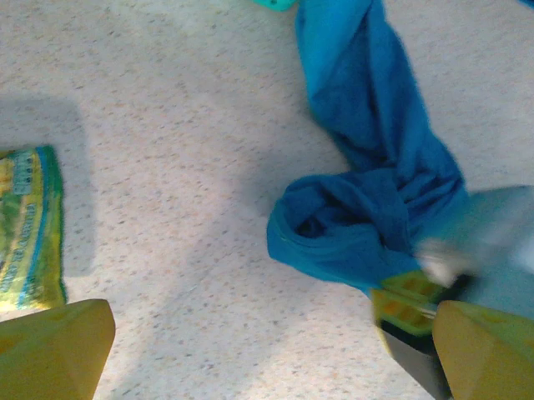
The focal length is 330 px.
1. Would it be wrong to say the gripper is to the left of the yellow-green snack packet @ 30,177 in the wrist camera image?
yes
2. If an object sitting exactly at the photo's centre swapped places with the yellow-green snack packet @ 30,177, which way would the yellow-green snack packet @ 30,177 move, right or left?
right
